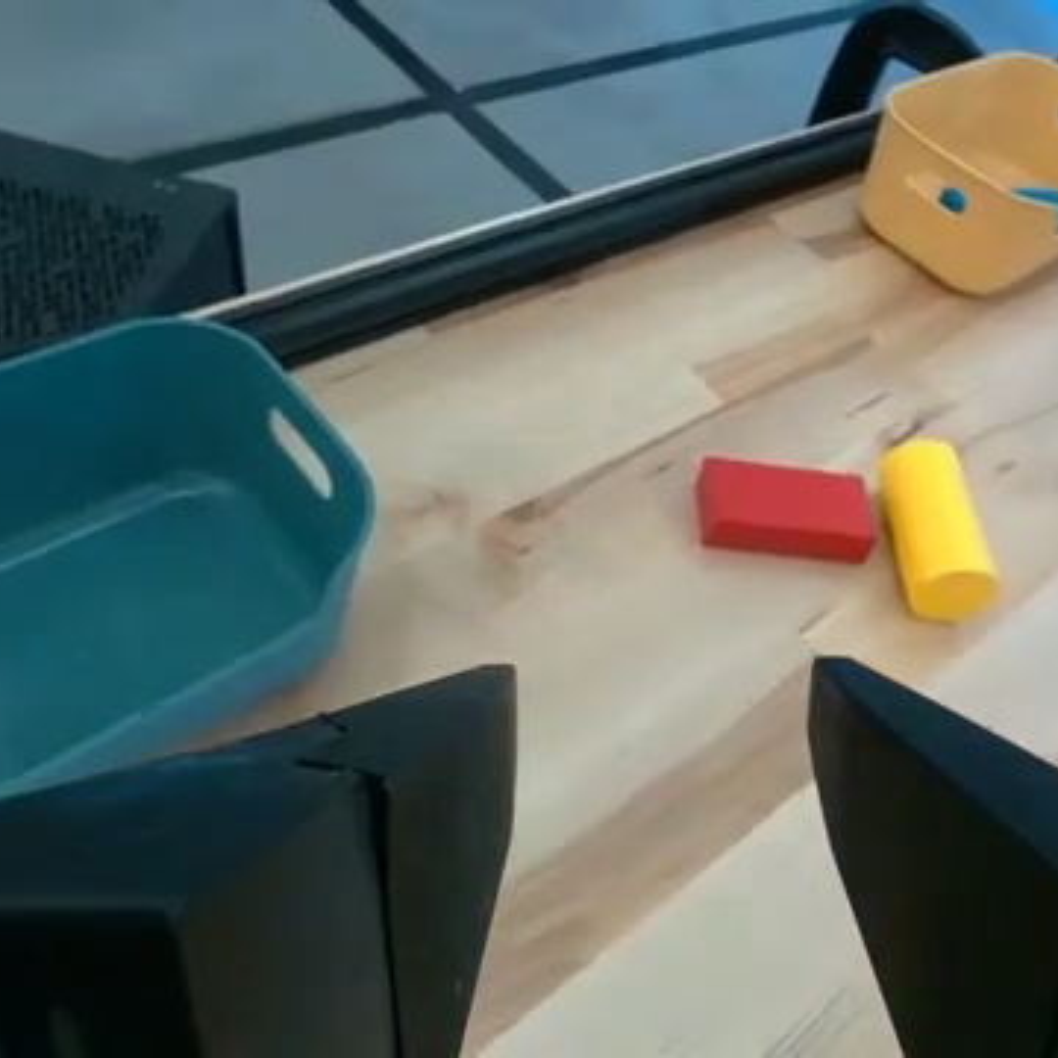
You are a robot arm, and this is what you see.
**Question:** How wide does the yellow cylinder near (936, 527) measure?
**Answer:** 1.2 in

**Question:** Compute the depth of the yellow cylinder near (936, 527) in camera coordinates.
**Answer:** 12.8 in

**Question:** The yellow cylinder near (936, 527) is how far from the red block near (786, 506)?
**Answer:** 2.0 in

